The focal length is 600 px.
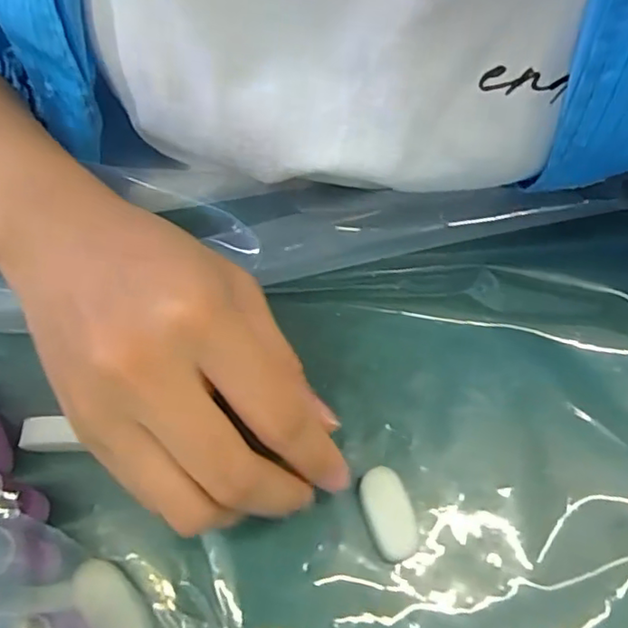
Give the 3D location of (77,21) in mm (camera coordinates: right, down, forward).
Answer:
(-88, -108, 220)

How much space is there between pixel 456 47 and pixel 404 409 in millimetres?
139

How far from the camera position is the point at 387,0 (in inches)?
7.00

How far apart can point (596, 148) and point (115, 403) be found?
0.569ft

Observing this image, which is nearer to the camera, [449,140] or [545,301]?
[449,140]

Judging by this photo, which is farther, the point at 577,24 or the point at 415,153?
the point at 415,153

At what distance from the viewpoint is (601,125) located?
0.19 meters

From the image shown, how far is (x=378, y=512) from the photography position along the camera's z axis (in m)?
0.22

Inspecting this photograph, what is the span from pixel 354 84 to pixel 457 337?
4.69 inches

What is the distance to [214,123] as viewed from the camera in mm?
220

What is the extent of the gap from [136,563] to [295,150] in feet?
0.52

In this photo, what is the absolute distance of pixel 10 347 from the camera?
254 millimetres

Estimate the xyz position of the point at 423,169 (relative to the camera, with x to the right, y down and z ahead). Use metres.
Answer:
(0.040, -0.052, 0.216)

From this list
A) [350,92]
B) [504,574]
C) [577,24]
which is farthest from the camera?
[504,574]

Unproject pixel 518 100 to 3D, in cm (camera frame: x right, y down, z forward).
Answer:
(6.6, -6.9, 19.2)

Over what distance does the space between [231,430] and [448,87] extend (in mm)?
128

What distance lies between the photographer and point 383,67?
0.622ft

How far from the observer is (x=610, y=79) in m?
0.17

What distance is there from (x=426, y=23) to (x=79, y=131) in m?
0.17

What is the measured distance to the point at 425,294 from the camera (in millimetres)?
262

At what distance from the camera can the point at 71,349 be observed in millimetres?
181

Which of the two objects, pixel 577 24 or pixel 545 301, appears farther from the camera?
pixel 545 301

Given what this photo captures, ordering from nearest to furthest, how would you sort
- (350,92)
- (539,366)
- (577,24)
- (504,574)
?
(577,24), (350,92), (504,574), (539,366)
